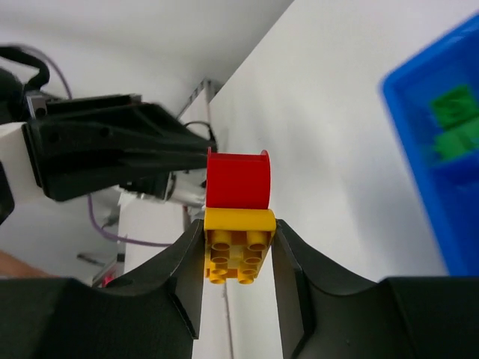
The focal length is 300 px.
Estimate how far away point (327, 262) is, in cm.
9.1
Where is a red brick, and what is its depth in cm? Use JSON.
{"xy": [238, 179], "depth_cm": 14.4}
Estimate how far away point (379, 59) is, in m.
0.37
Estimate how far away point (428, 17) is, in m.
0.34
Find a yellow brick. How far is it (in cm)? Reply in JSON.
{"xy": [238, 247], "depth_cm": 14.1}
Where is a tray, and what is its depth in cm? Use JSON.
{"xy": [419, 149], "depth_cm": 22.9}
